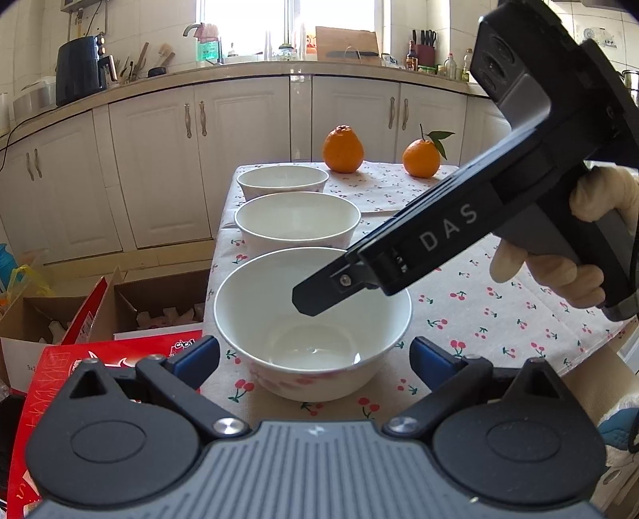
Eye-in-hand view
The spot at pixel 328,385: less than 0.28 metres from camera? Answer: yes
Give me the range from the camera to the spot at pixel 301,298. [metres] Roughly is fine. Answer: 0.13 metres
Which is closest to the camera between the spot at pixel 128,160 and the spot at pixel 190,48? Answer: the spot at pixel 128,160
